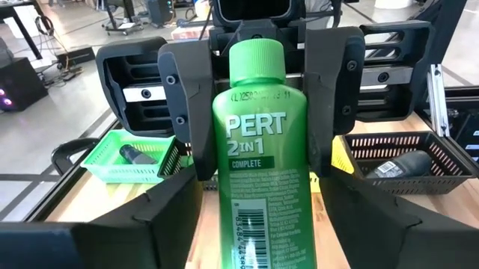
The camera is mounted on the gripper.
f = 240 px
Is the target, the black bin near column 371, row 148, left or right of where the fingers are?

right

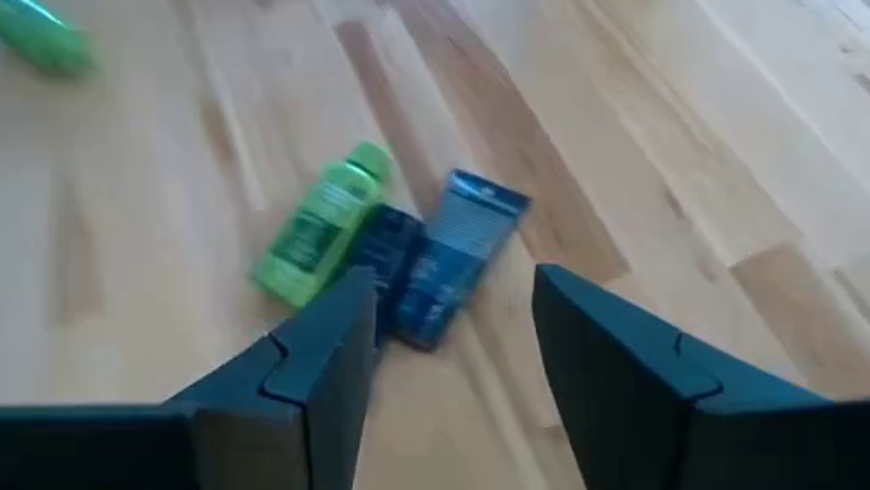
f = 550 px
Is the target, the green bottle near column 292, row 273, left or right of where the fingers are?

left

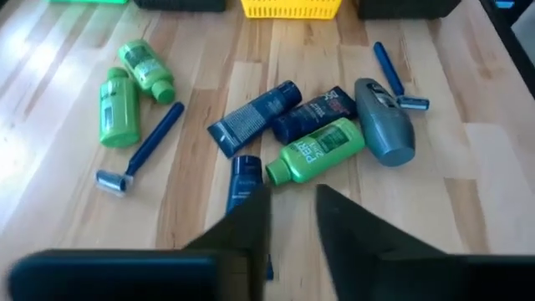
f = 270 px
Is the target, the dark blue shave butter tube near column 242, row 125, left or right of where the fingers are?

left

